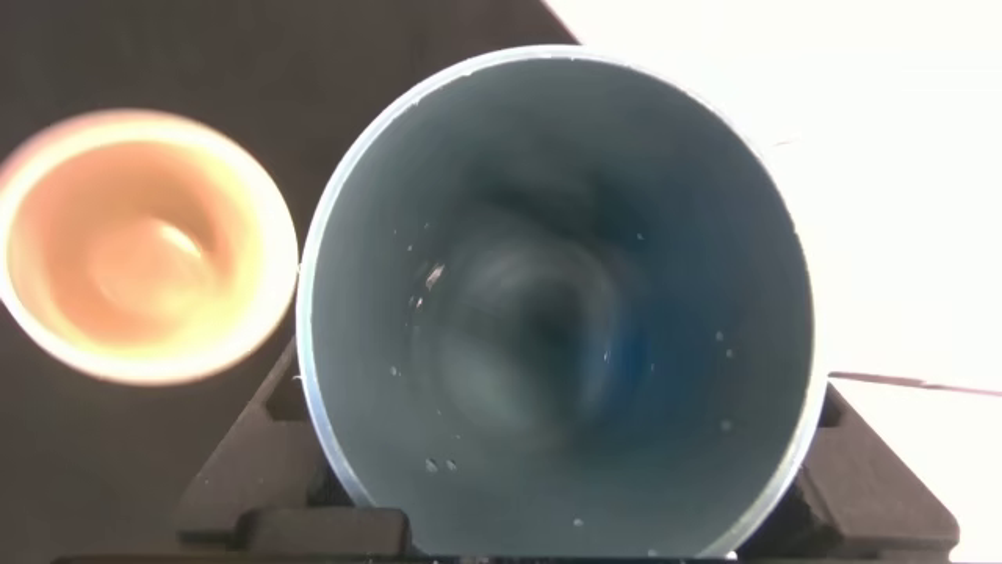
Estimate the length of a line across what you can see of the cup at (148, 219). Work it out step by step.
Real size ≈ 8.4 cm
Endpoints: (148, 112), (148, 384)
Size in pixels = 384 - 112 = 272 px
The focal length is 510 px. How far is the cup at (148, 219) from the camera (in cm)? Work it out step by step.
Depth = focal length · real size / size in pixels = 510 · 8.4 / 272 = 15.8 cm
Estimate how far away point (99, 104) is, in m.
0.230
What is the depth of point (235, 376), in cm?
26.3
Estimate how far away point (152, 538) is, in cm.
23.9
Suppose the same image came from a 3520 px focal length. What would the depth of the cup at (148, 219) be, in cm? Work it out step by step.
Depth = focal length · real size / size in pixels = 3520 · 8.4 / 272 = 108.7 cm
